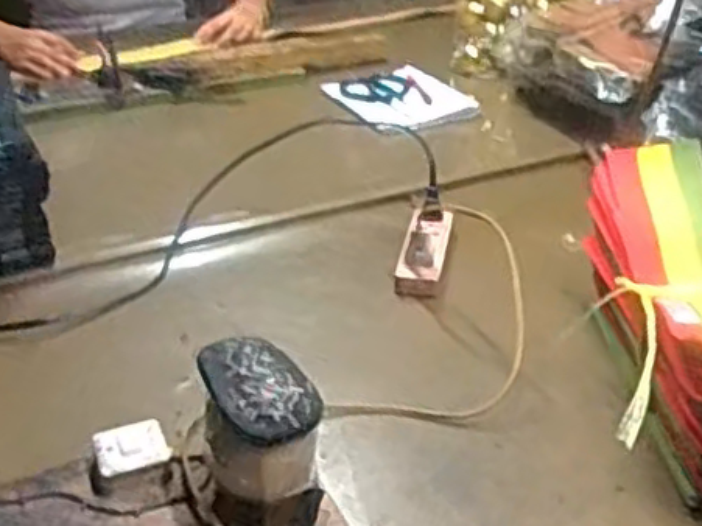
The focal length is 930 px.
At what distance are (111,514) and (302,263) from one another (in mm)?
411

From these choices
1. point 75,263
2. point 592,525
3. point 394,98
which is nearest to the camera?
point 592,525

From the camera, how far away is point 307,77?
4.956 ft

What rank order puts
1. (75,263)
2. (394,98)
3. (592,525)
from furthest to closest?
(394,98), (75,263), (592,525)

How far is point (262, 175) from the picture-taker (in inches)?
43.68

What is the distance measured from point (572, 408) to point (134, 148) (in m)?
0.875

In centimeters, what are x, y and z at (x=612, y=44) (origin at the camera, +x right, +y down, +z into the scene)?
(34.2, -28.6, 120.4)

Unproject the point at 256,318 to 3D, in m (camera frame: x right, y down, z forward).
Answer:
(-0.090, 0.052, 0.885)

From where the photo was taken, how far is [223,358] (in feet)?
1.987

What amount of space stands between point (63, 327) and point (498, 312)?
410 millimetres

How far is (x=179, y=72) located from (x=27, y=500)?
36.60 inches

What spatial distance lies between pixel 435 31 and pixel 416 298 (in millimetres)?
958

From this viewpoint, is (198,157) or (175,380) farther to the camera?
(198,157)

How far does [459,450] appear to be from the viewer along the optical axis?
2.352 feet

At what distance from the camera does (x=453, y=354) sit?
2.781 ft

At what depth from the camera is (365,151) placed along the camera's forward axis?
1.140 meters

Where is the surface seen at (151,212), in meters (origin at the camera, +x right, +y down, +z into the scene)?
(-0.310, -0.079, 1.457)

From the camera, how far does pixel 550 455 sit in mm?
708

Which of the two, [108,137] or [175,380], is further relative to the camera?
[108,137]

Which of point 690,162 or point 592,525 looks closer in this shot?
point 592,525

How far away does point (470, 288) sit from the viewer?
2.984 feet

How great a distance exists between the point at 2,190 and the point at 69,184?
0.451 meters

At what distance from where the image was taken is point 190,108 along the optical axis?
4.715 feet
